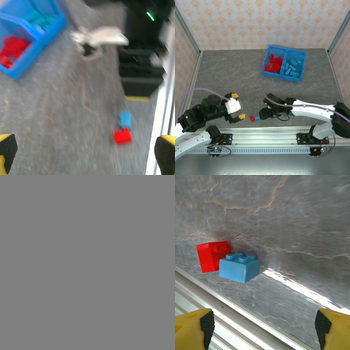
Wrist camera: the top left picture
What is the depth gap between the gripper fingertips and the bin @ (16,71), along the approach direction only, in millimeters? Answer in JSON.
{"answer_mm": 346}

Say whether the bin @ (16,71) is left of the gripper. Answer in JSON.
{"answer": true}

